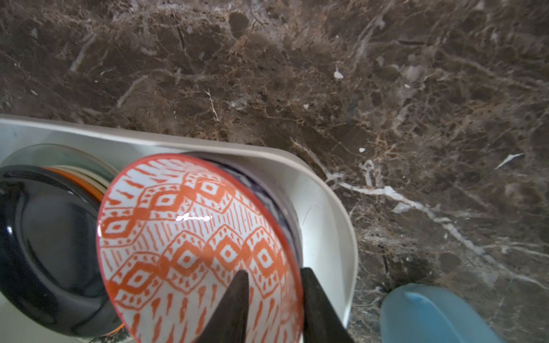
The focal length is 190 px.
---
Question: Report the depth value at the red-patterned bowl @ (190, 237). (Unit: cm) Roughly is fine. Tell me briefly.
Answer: Depth: 13 cm.

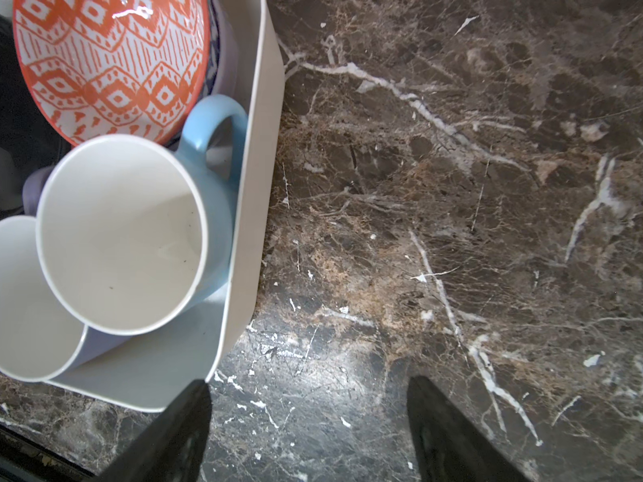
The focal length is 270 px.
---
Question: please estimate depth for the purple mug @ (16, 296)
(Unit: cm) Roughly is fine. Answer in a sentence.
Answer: That's 16 cm.

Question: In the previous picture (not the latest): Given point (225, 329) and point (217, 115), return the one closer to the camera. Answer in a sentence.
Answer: Point (225, 329) is nearer the lens.

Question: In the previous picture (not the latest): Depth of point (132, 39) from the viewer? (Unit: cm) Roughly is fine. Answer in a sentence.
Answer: I'd say 16 cm.

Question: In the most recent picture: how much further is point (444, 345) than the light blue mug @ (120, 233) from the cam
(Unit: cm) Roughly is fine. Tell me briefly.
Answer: 6 cm behind.

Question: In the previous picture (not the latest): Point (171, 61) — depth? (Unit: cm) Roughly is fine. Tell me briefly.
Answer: 16 cm, roughly.

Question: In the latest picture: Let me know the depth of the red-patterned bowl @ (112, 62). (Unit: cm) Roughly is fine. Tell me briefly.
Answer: Approximately 18 cm.

